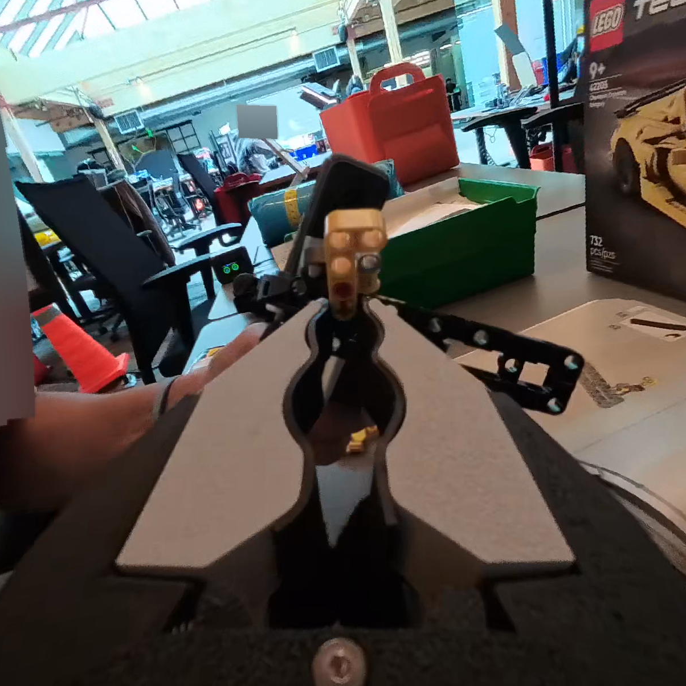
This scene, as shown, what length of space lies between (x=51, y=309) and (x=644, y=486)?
107.29 inches

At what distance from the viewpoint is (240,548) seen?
6.5cm

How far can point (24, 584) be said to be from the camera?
2.42 inches

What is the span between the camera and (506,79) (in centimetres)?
445.1

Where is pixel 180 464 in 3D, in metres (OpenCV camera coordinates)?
(-0.028, 0.021, 0.079)

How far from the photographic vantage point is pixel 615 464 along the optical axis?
0.782 feet

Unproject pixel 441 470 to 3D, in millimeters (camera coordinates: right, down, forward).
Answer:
(17, 22, 78)

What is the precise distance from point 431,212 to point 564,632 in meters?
0.620

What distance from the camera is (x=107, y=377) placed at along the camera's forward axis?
98.14 inches

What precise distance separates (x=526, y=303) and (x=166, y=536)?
1.605 feet

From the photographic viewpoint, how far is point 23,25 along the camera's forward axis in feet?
16.431

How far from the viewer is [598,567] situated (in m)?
0.062

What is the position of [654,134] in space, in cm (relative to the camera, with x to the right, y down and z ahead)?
(26.2, -17.4, 38.5)

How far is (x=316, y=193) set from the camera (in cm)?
28.7

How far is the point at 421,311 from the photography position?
0.156 m
